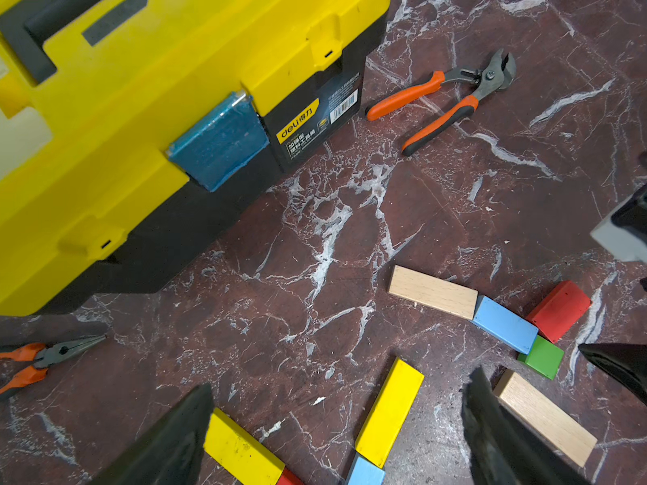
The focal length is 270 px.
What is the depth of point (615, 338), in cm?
28.8
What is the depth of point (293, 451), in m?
0.278
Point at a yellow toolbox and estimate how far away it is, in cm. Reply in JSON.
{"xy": [94, 192], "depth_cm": 16.6}
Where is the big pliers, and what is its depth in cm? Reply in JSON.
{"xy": [493, 78], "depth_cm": 34.1}
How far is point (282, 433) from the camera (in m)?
0.281
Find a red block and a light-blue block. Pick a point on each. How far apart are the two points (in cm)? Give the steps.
Red block: at (566, 304), depth ≈ 28.2 cm
Light-blue block: at (496, 320), depth ≈ 28.1 cm
Offset in the image plane ≈ 7.5 cm
Depth offset = 28.2 − 28.1 = 0.1 cm
Distance = √(offset in the image plane² + depth offset²) = √(7.5² + 0.1²) = 7.5 cm
